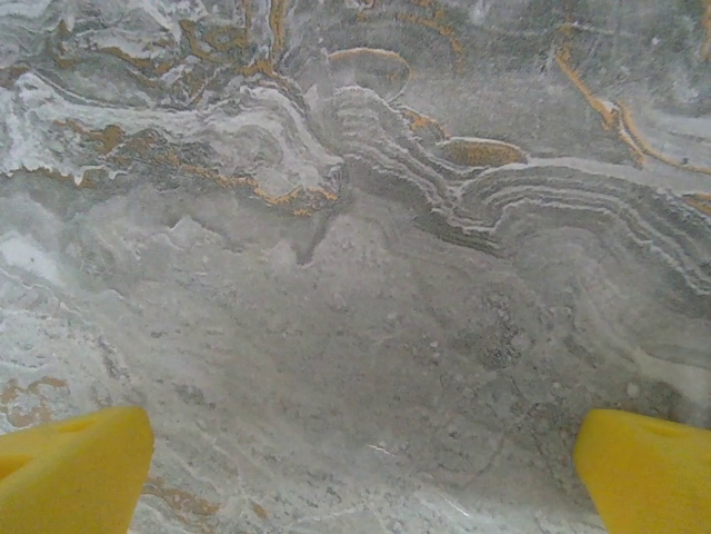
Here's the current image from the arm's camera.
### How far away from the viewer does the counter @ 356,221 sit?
~9.1 centimetres.

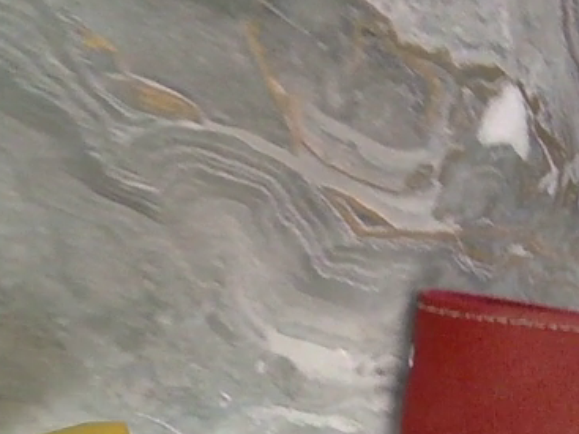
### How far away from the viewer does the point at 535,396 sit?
~13.5 centimetres.

